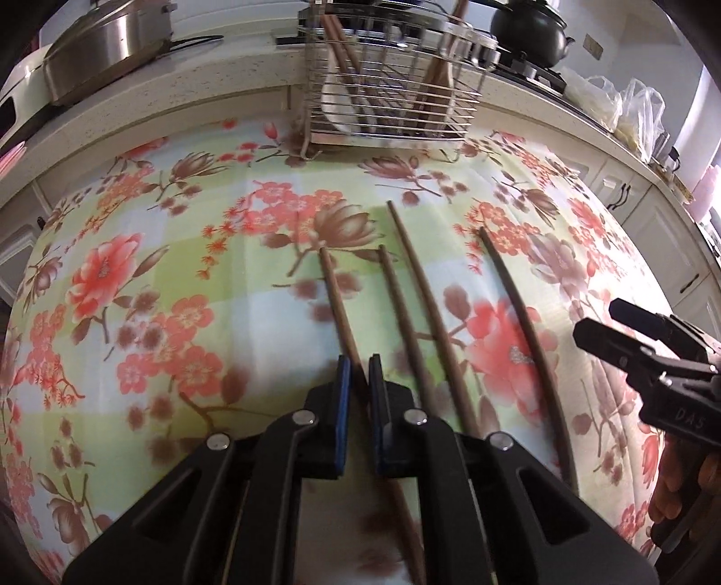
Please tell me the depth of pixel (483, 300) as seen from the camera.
roughly 0.168 meters

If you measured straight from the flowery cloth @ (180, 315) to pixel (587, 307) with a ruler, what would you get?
roughly 0.305 meters

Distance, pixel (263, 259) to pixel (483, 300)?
roughly 0.143 meters

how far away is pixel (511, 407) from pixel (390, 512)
roughly 0.087 meters

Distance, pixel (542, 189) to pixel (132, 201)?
roughly 0.462 meters

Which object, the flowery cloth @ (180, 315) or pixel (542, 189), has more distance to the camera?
pixel (542, 189)

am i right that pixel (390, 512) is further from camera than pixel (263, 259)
no

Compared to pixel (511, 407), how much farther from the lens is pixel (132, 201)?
roughly 0.054 meters

